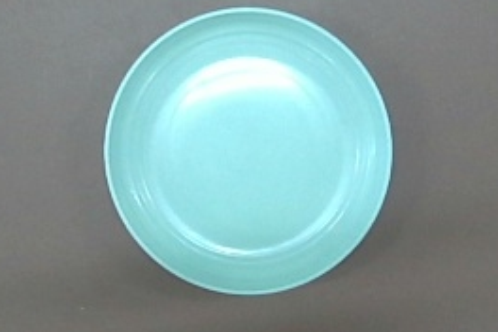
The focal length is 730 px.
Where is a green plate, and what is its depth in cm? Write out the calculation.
Pixel: (249, 148)
Edges: (104, 150), (391, 150)
Apparent size = 391 − 104 = 287 px
True size ≈ 19.6 cm
Distance = focal length × true size / apparent size = 730 × 19.6 / 287 = 49.9 cm
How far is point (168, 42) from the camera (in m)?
0.49
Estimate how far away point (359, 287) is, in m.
0.54
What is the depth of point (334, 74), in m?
0.51
